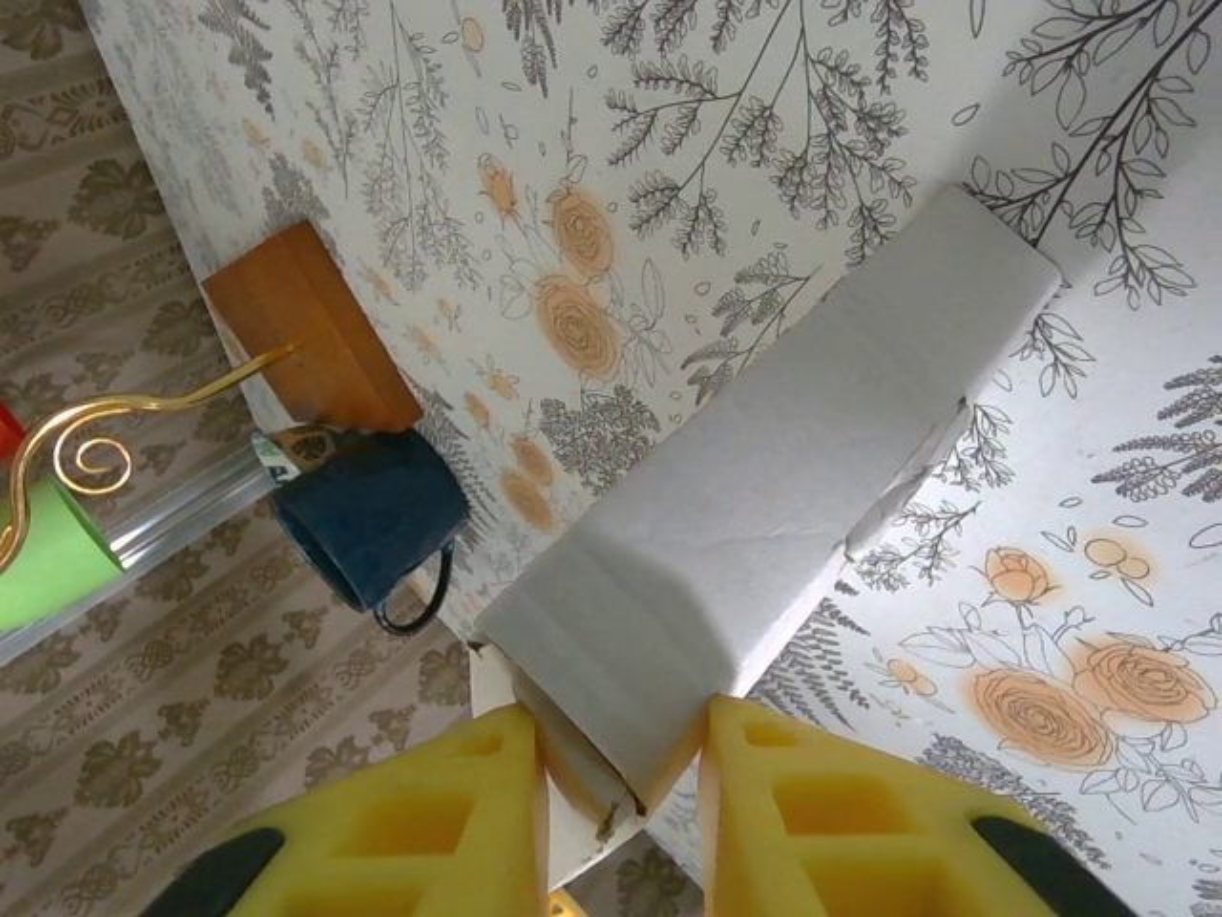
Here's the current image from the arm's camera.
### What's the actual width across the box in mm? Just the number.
29

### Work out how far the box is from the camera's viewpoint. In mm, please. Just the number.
102

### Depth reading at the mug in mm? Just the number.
421

